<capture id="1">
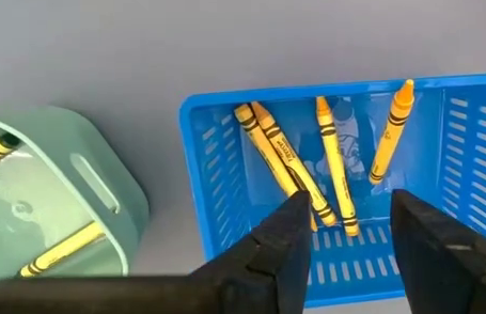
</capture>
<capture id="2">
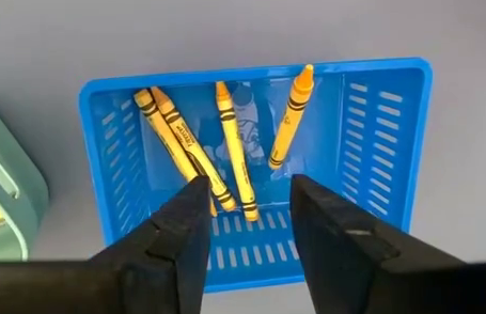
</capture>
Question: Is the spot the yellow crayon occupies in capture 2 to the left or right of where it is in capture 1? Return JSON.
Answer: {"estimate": "left"}

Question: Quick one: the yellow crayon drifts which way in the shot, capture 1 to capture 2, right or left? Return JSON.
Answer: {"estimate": "left"}

